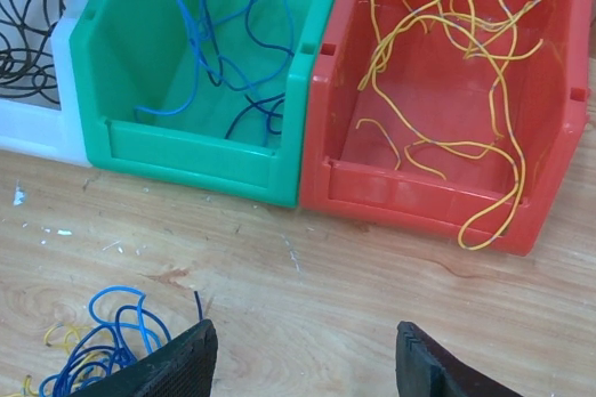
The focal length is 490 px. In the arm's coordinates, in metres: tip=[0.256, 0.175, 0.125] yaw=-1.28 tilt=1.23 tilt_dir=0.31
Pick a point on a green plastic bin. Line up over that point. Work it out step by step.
Green plastic bin: pixel (130, 50)
Spot straight below the gripper: (327, 385)
Error right in the image ~ -0.106 m
Error up in the image ~ 0.173 m
Image right, in the arm's axes = (cos(yaw), sin(yaw)) = (cos(-1.28), sin(-1.28)) = (0.287, -0.958)
Image up, in the arm's axes = (-sin(yaw), cos(yaw)) = (0.958, 0.287)
Move = error right * image right + error up * image up = -0.106 * (0.287, -0.958) + 0.173 * (0.958, 0.287) = (0.135, 0.151) m
New position = tip + move = (0.256, 0.175) + (0.135, 0.151) = (0.391, 0.326) m
Distance to move = sqrt(0.135**2 + 0.151**2) = 0.203 m
Already lined up (within 0.02 m)? 0.203 >= 0.02, so no
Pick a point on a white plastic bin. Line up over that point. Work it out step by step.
White plastic bin: pixel (30, 126)
Spot straight below the gripper: (327, 385)
Error right in the image ~ -0.163 m
Error up in the image ~ 0.135 m
Image right, in the arm's axes = (cos(yaw), sin(yaw)) = (cos(-1.28), sin(-1.28)) = (0.287, -0.958)
Image up, in the arm's axes = (-sin(yaw), cos(yaw)) = (0.958, 0.287)
Move = error right * image right + error up * image up = -0.163 * (0.287, -0.958) + 0.135 * (0.958, 0.287) = (0.083, 0.195) m
New position = tip + move = (0.256, 0.175) + (0.083, 0.195) = (0.339, 0.370) m
Distance to move = sqrt(0.083**2 + 0.195**2) = 0.212 m
Already lined up (within 0.02 m)? 0.212 >= 0.02, so no
